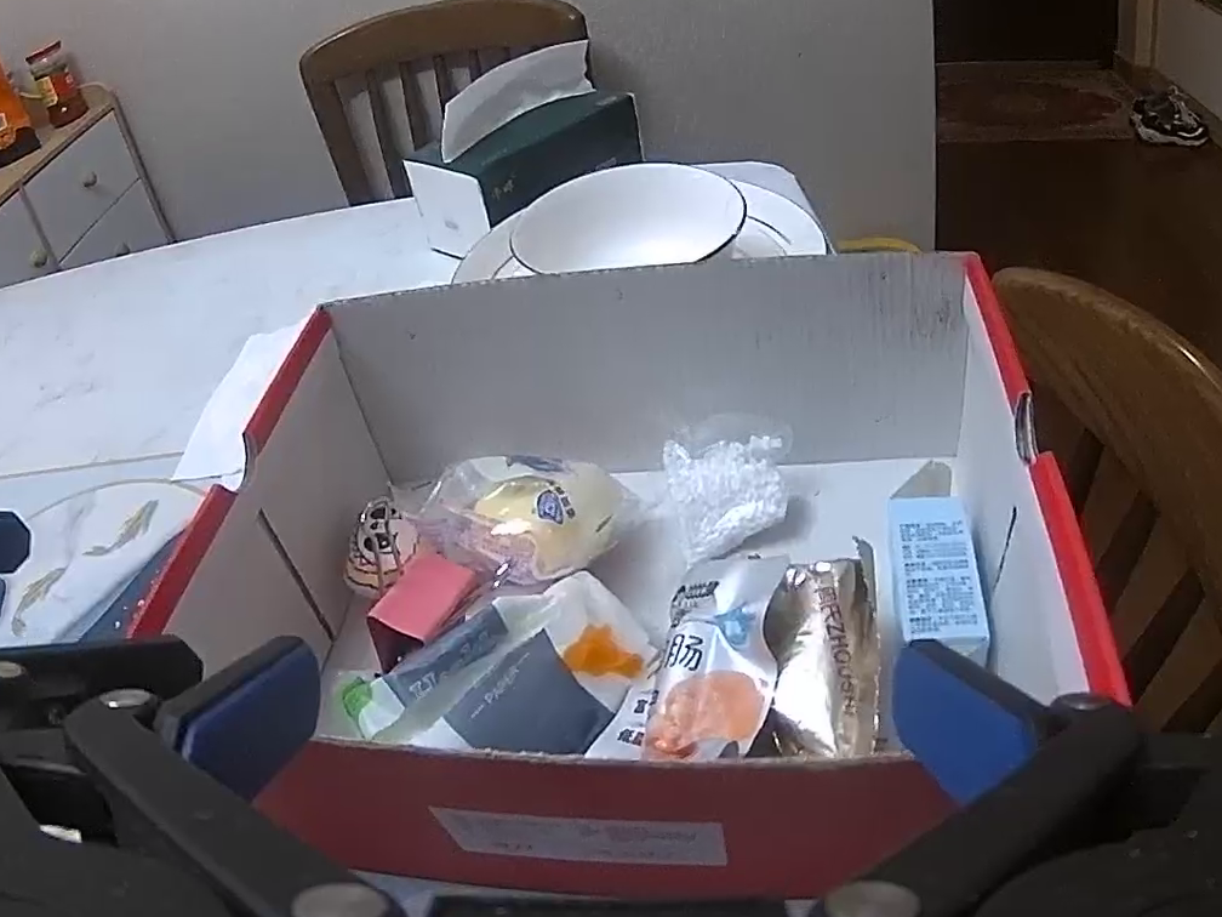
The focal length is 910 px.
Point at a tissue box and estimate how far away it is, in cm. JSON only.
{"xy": [571, 136], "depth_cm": 58.3}
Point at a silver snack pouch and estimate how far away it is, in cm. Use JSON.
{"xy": [821, 628], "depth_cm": 28.4}
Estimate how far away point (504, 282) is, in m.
0.365
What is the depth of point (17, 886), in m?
0.050
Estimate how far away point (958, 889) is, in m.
0.058
